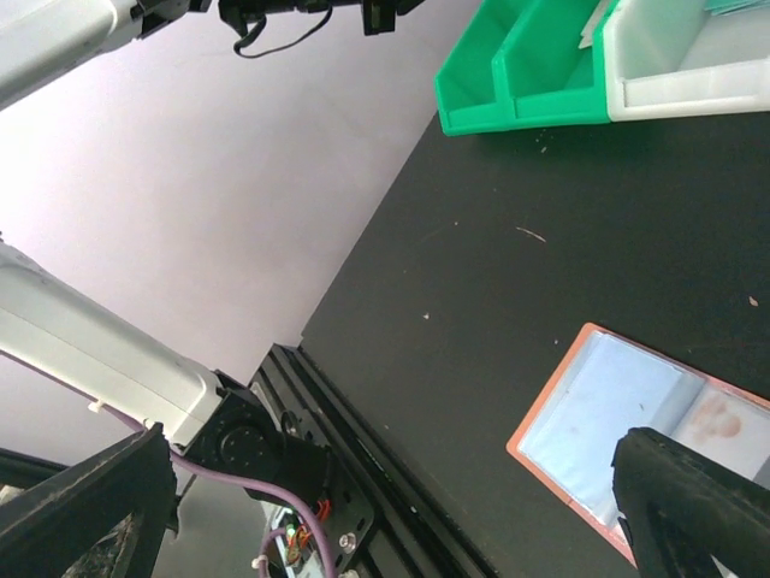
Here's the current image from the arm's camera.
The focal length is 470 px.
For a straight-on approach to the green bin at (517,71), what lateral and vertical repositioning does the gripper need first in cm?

12.1 cm right and 6.4 cm up

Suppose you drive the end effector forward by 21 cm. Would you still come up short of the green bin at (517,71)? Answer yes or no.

yes

